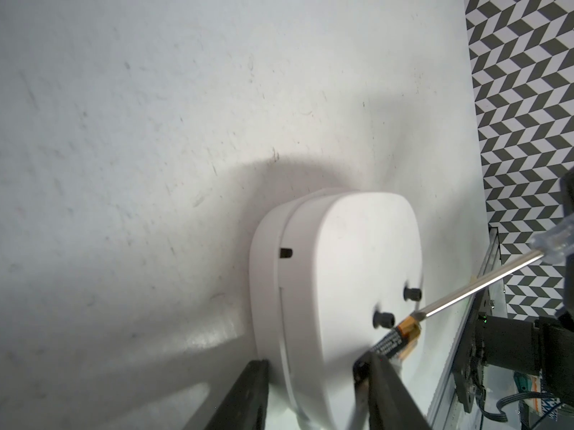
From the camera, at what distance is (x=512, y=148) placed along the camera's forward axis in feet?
1.584

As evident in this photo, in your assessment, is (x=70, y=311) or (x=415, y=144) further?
(x=415, y=144)

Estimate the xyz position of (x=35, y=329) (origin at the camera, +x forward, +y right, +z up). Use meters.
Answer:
(0.059, -0.060, -0.026)

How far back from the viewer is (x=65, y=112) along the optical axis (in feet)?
0.217

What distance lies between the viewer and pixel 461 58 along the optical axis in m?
0.396

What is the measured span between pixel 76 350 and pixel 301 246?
0.218ft

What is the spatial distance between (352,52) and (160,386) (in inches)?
7.74

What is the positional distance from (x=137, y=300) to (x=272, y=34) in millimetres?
119

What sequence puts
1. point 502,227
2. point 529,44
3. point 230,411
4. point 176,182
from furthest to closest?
point 502,227 → point 529,44 → point 176,182 → point 230,411

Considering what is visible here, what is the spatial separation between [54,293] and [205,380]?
52mm

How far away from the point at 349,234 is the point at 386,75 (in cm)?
17.0

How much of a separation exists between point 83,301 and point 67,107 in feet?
0.158

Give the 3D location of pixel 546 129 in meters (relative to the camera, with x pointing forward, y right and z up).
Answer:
(0.447, 0.489, 0.153)

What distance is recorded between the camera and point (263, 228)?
9.8cm

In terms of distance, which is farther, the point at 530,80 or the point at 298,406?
the point at 530,80

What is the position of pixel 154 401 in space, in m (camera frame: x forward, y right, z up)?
(0.073, -0.041, -0.055)

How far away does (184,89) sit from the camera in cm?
8.7

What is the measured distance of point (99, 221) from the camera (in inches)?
2.69

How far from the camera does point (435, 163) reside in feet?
0.901

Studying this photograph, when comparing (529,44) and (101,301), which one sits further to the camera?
(529,44)

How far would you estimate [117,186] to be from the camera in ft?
0.235

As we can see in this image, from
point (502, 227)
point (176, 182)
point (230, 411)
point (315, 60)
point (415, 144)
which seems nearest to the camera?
point (230, 411)

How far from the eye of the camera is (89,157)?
2.69 inches
